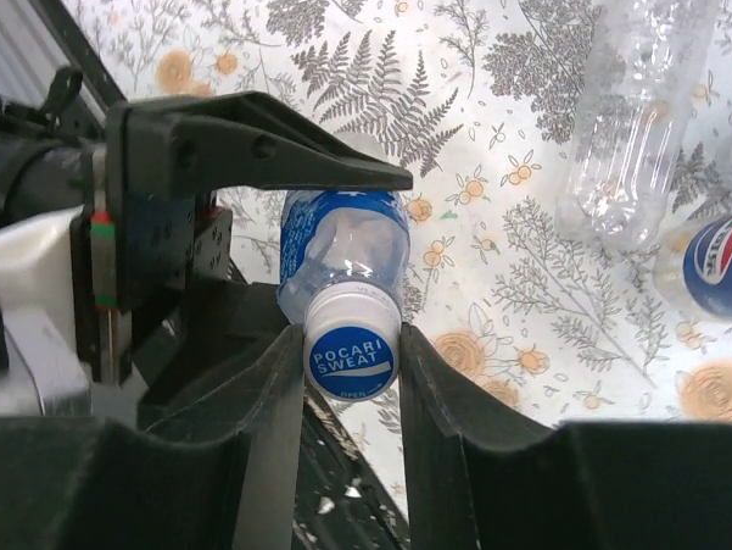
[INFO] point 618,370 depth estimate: 13 inches
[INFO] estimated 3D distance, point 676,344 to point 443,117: 9 inches
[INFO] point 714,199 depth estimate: 12 inches
